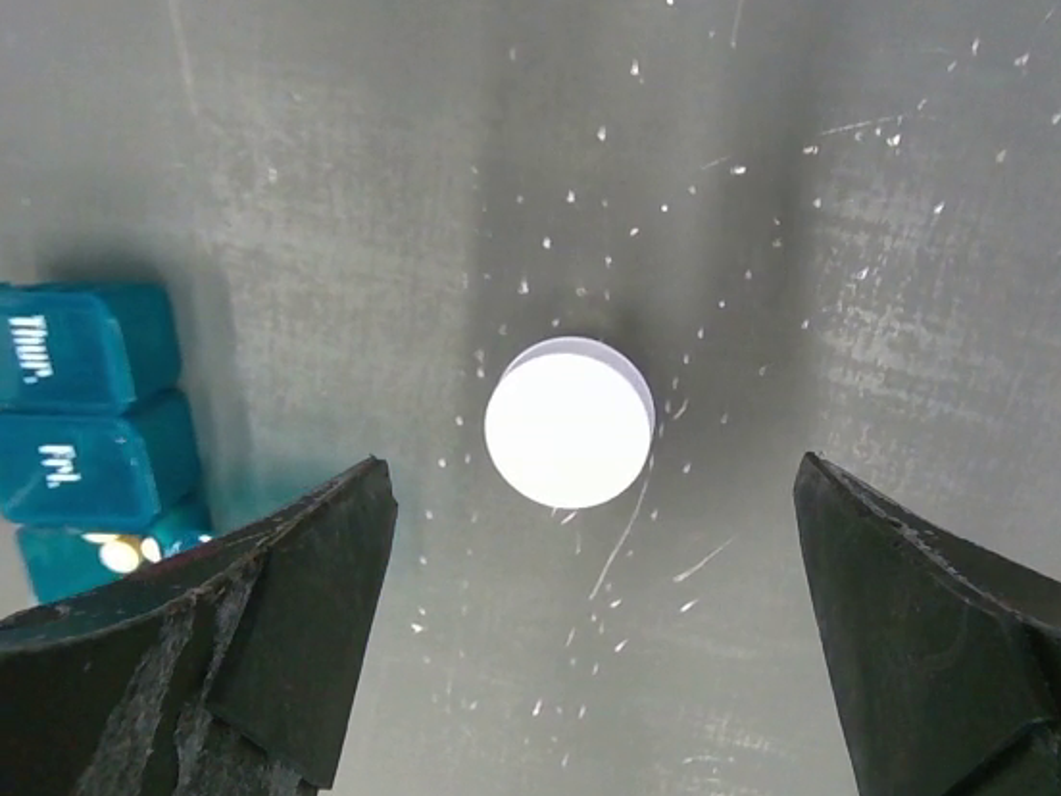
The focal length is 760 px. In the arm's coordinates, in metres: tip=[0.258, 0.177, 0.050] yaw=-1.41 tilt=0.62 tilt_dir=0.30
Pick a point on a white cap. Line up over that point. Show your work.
White cap: pixel (569, 412)
Spot straight below the gripper: (609, 428)
Gap right in the picture ≈ -0.010 m
Gap up in the picture ≈ 0.004 m
Picture right, in the arm's axes = (cos(yaw), sin(yaw)) = (cos(-1.41), sin(-1.41)) = (0.160, -0.987)
Picture up, in the arm's axes = (-sin(yaw), cos(yaw)) = (0.987, 0.160)
Move = gap right * picture right + gap up * picture up = -0.010 * (0.160, -0.987) + 0.004 * (0.987, 0.160) = (0.002, 0.011) m
New position = tip + move = (0.258, 0.177) + (0.002, 0.011) = (0.260, 0.188) m
Distance to move = sqrt(0.002^2 + 0.011^2) = 0.011 m
Lined up before moving (within 0.02 m)? 0.011 < 0.02, so yes
